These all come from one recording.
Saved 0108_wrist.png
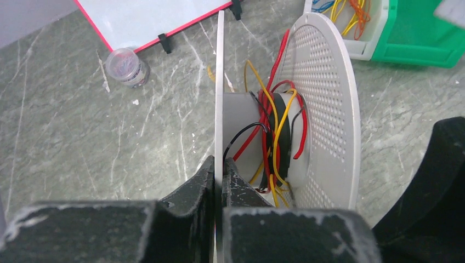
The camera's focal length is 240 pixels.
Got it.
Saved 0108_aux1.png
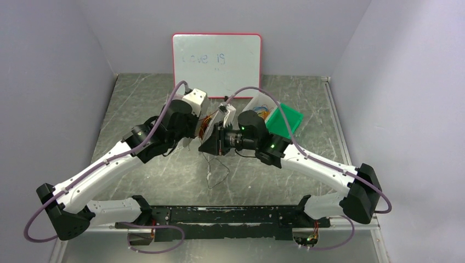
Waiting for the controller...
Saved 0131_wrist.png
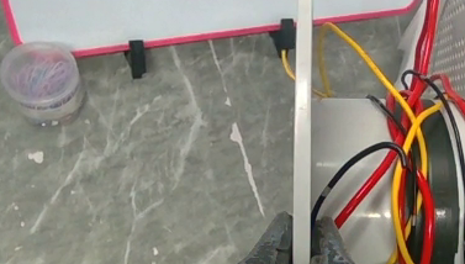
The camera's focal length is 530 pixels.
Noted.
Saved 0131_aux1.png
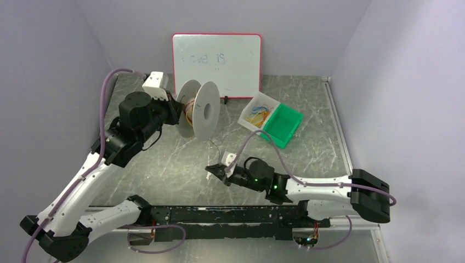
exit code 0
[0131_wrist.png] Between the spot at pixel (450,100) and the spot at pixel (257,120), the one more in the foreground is the spot at pixel (450,100).
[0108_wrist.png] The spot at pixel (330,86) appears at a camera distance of 12.9cm.
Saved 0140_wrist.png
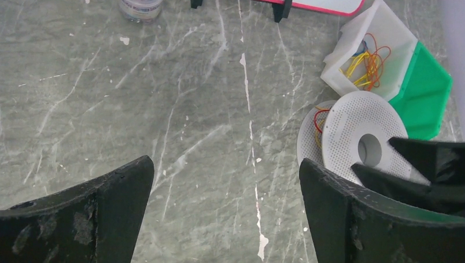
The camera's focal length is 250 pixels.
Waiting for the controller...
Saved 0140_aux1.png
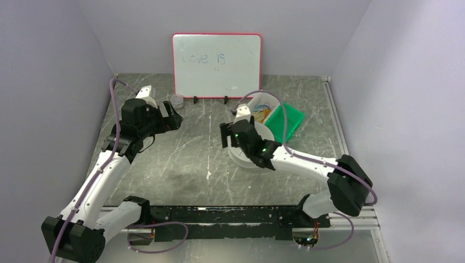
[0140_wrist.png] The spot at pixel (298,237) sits 40.3cm from the camera.
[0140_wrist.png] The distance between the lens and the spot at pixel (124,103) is 33.4cm.
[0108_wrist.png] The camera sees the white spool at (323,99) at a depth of 13.5cm.
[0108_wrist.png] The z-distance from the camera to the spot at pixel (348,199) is 11.0cm.
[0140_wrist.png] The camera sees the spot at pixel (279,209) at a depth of 39.7cm.
